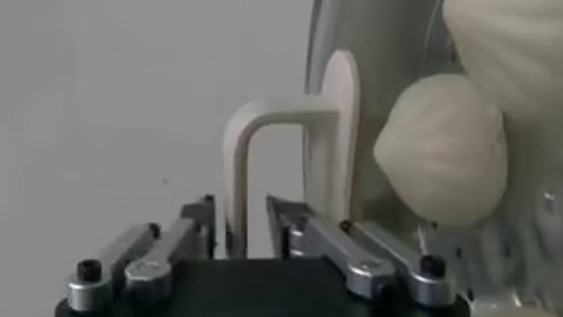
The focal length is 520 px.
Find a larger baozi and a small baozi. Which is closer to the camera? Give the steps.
Larger baozi: at (562, 10), depth ≈ 15.6 cm
Small baozi: at (440, 149), depth ≈ 23.9 cm
Depths: 15.6 < 23.9
Closer: larger baozi
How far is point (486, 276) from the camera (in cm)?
25.7
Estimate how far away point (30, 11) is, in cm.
47.6
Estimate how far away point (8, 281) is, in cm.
51.1
